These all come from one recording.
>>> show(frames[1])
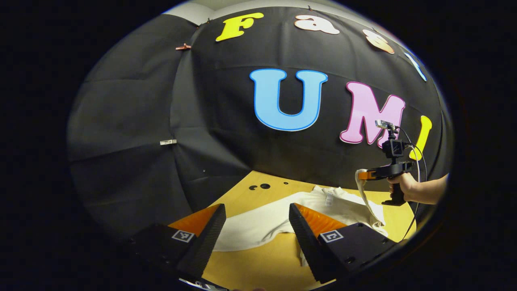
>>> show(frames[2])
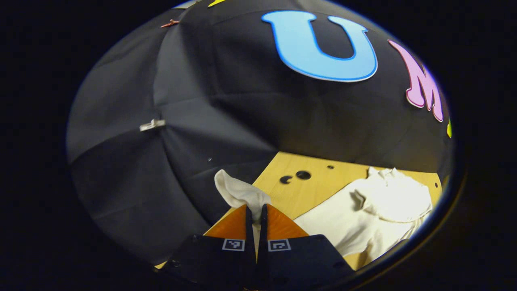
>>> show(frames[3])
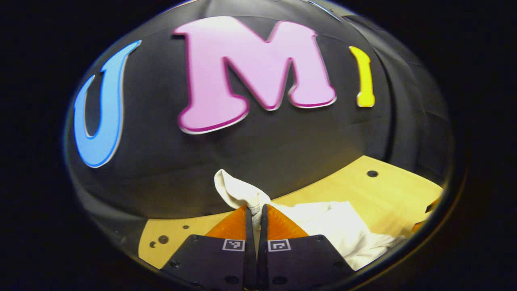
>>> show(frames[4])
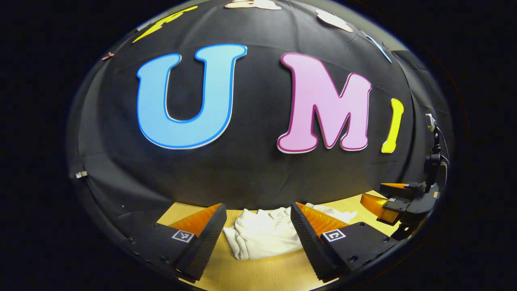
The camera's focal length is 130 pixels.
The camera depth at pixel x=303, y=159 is 34.5 cm.
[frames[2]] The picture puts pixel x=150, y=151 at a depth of 37.5 cm.
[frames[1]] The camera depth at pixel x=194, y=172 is 71.0 cm.
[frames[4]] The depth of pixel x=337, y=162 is 36.2 cm.
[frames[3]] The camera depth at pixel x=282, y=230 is 7.7 cm.
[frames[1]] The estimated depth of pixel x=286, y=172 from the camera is 70.6 cm.
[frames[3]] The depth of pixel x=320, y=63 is 21.3 cm.
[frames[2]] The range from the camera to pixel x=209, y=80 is 39.5 cm.
